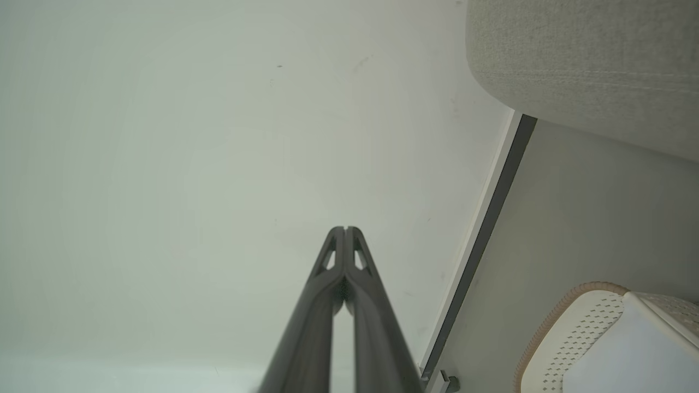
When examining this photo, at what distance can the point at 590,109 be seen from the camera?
201 mm

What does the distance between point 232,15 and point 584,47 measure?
554mm

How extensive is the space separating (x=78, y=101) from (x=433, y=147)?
775 mm

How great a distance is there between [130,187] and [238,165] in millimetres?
269

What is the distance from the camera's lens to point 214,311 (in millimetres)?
835

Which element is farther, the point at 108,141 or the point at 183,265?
the point at 183,265

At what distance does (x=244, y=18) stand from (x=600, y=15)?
54.4cm

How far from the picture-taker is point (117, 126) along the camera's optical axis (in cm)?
55.6

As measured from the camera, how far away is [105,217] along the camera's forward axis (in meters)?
0.651

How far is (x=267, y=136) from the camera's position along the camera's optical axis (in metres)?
0.597

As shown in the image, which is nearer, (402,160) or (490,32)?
(490,32)

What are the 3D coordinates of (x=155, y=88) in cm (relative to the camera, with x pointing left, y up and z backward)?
(39.5, 26.3, -52.9)

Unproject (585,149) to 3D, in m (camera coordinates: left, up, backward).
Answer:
(-0.457, 0.130, -0.499)

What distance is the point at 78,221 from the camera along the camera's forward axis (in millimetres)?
649

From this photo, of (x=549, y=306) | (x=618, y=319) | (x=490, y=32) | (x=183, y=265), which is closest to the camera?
(x=490, y=32)

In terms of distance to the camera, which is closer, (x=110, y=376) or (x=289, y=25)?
(x=289, y=25)

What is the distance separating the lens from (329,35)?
513mm

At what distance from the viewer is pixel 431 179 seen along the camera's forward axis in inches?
26.82

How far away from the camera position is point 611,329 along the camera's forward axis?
392mm

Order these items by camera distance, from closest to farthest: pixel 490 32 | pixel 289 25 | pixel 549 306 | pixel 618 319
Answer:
pixel 490 32 → pixel 618 319 → pixel 289 25 → pixel 549 306

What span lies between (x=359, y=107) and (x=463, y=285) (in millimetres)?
643

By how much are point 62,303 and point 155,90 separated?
2.488 feet

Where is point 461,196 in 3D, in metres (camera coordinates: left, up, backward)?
(-0.297, 0.056, -0.711)
